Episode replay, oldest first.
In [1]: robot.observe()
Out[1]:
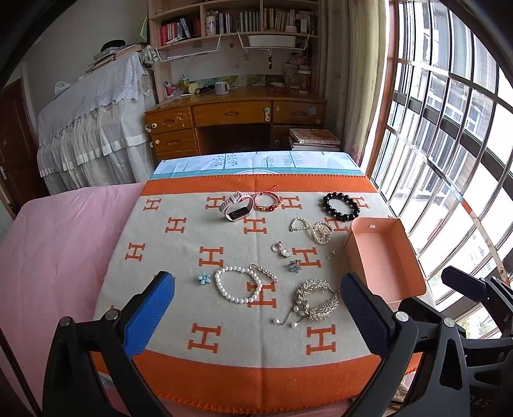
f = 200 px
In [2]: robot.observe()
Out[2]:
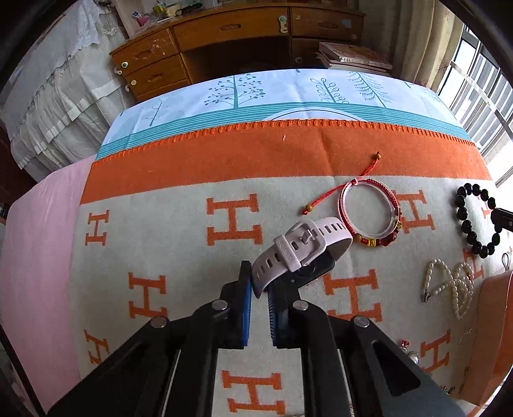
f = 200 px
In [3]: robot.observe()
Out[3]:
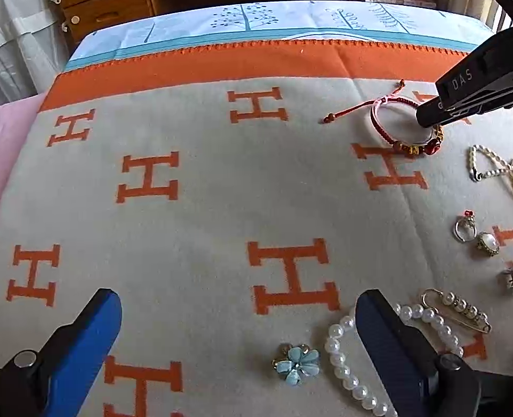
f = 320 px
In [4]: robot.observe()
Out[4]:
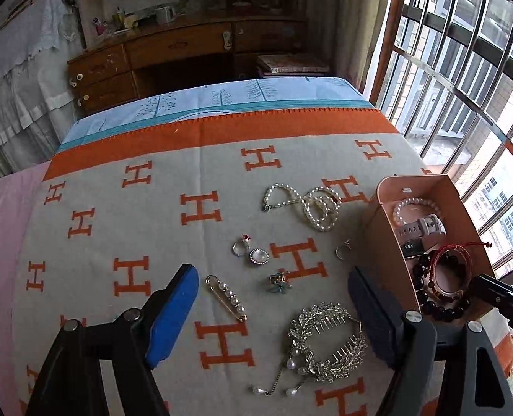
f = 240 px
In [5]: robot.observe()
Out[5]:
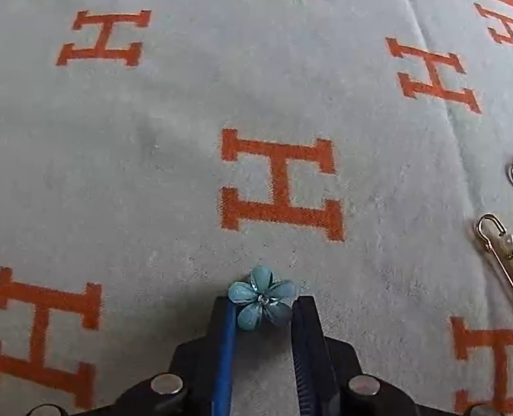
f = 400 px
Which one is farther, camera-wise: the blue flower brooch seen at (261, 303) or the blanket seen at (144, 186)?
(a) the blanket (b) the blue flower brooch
(a)
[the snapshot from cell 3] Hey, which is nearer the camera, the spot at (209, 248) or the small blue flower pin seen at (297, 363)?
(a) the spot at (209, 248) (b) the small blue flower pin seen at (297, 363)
(b)
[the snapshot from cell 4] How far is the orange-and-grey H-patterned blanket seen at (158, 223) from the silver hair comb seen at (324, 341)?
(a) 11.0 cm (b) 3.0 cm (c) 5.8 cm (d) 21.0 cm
(d)
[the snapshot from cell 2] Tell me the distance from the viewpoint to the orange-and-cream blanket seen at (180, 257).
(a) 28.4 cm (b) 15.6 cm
(b)
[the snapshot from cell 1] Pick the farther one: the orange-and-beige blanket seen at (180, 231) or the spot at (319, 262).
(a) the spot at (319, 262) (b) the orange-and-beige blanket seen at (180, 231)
(b)
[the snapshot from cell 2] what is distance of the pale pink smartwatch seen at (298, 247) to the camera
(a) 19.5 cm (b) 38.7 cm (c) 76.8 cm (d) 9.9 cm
(d)
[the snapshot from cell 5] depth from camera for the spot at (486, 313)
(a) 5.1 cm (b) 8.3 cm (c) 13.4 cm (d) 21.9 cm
(c)
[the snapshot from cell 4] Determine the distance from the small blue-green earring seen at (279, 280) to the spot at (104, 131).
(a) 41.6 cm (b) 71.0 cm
(a)
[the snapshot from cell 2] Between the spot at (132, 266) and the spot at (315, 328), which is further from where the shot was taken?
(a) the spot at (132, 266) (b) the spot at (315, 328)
(a)
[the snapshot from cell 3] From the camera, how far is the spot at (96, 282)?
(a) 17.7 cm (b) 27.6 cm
(a)
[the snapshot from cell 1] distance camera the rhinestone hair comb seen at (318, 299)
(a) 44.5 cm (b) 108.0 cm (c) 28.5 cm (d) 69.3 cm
(c)
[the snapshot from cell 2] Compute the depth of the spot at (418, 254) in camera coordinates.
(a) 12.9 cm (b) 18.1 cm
(a)
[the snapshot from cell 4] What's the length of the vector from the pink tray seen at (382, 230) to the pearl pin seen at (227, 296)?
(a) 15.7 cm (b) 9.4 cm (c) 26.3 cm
(a)
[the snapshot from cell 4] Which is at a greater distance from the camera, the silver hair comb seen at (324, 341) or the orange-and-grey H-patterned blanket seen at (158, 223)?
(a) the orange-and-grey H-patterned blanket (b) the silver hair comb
(a)
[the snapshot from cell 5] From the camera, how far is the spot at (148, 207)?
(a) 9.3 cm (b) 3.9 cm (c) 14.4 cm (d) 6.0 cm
(c)
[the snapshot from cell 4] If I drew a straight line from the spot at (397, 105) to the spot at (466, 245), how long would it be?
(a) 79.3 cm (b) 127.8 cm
(a)
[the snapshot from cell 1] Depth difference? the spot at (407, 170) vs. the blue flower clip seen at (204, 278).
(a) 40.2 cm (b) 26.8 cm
(a)
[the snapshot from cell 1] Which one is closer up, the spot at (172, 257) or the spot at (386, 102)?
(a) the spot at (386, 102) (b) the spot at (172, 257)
(b)
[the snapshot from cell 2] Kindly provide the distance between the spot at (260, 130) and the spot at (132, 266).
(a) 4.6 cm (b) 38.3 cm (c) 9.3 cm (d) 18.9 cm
(d)
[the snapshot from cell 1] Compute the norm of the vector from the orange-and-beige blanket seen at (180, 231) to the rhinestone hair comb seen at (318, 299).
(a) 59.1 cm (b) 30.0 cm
(b)
